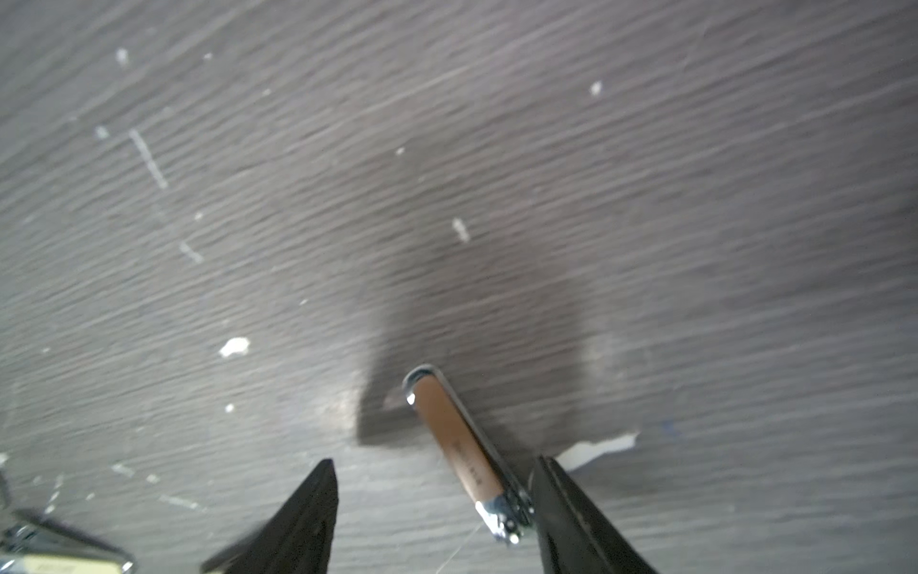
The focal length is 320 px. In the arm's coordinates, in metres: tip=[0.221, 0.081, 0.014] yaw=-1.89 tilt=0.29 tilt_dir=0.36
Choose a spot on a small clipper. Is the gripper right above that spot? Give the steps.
Small clipper: at (498, 495)
Spot straight below the gripper: (450, 469)
Gap right in the picture ≈ 0.015 m
Gap up in the picture ≈ -0.006 m
Picture right, in the arm's axes = (cos(yaw), sin(yaw)) = (cos(-1.89), sin(-1.89)) = (-0.314, -0.949)
Picture up, in the arm's axes = (-sin(yaw), cos(yaw)) = (0.949, -0.314)
Move = gap right × picture right + gap up × picture up = 0.015 × (-0.314, -0.949) + (-0.006) × (0.949, -0.314) = (-0.010, -0.012) m
Goal = tip + move = (0.221, 0.081) + (-0.010, -0.012) = (0.211, 0.069) m
Distance to move = √((-0.010)² + (-0.012)²) = 0.016 m
Lined up (within 0.02 m)? 0.016 < 0.02, so yes
